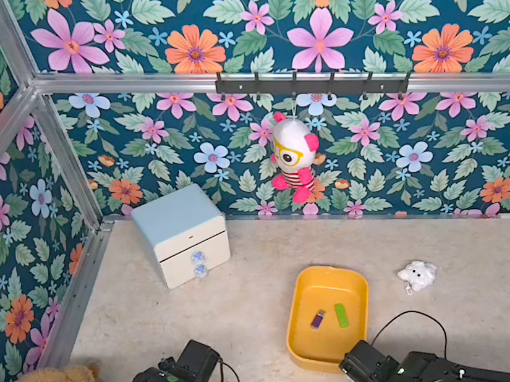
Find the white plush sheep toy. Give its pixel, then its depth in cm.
(419, 276), 106.5 cm
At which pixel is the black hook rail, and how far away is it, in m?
(256, 86), 0.936 m
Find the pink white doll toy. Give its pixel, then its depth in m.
(295, 144), 0.979 m
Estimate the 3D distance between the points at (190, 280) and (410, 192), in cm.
61.8
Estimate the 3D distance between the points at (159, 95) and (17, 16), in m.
0.286
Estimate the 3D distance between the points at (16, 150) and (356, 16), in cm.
74.2
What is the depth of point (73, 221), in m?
1.181
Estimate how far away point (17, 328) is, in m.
0.947
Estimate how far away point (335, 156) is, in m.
1.120
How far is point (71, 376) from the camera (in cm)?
76.1
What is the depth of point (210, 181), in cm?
118.0
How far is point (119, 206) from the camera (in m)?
1.244
